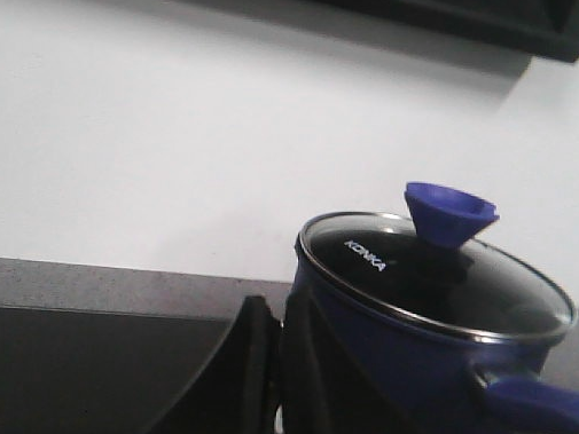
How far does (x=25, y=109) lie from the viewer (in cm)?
50.8

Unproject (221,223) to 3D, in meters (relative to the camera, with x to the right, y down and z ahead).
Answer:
(-0.071, 0.007, 0.596)

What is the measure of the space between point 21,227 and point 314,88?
0.318m

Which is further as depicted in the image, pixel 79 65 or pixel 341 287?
pixel 79 65

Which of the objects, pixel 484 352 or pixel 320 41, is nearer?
pixel 484 352

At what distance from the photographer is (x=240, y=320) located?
0.100 metres

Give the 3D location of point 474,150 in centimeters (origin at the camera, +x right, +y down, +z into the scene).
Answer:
(20.8, -7.5, 63.8)

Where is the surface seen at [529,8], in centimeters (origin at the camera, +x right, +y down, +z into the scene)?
(23.4, -20.4, 54.6)

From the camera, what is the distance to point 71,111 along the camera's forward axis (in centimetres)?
51.8

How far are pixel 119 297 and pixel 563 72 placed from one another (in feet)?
1.738

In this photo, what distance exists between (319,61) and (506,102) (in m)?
0.223

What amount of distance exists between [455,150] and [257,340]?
58.0cm

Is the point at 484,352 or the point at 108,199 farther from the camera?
the point at 108,199

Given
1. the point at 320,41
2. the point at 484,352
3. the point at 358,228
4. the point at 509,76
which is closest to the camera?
the point at 484,352

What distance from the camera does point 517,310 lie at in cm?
31.4

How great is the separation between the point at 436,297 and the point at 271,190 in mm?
313

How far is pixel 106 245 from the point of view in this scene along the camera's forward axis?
0.575 m

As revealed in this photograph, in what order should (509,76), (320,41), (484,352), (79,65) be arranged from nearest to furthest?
(484,352), (79,65), (320,41), (509,76)

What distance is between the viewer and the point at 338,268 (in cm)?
32.1

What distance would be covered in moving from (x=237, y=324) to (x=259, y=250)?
520mm

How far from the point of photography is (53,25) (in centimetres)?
48.9

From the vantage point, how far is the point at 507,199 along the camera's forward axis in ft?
2.209

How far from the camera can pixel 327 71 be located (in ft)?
1.852
